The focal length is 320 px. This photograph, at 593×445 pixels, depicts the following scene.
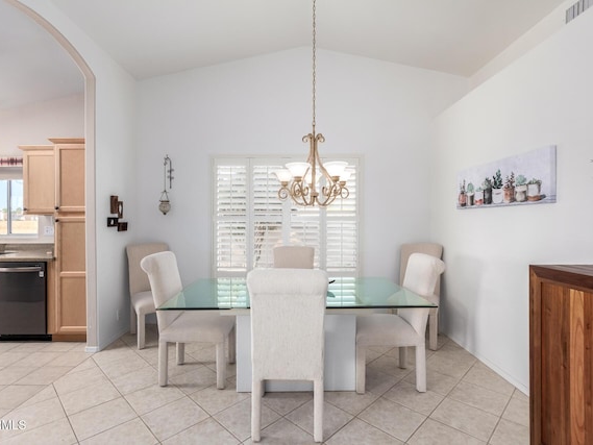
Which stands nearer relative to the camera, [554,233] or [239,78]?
[554,233]

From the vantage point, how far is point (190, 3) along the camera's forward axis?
2800 mm

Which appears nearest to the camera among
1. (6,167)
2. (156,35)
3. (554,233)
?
(554,233)

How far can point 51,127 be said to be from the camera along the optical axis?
3.97 metres

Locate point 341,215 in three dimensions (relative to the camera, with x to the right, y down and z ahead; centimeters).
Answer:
(56, -9, 405)

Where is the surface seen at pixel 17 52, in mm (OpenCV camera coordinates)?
(-2677, -1628, 2974)

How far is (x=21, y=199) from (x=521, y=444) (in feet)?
18.2

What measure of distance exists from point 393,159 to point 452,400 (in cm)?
269

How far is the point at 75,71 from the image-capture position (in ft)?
11.2

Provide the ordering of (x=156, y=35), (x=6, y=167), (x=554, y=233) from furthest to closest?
(x=6, y=167) → (x=156, y=35) → (x=554, y=233)

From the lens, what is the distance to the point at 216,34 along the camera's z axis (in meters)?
3.36

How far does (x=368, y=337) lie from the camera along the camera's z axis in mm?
2401

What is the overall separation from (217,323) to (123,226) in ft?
6.11

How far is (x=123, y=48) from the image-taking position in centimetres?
328

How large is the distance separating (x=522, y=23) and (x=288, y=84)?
2.40 m

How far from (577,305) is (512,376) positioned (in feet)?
5.44

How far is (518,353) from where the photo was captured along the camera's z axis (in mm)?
2532

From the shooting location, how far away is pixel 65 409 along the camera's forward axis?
2.16m

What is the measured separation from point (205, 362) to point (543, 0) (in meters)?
4.20

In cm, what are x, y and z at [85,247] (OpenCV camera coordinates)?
(-212, 25, 315)

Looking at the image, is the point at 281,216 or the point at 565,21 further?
the point at 281,216

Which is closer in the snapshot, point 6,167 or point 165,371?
point 165,371

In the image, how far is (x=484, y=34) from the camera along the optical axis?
127 inches
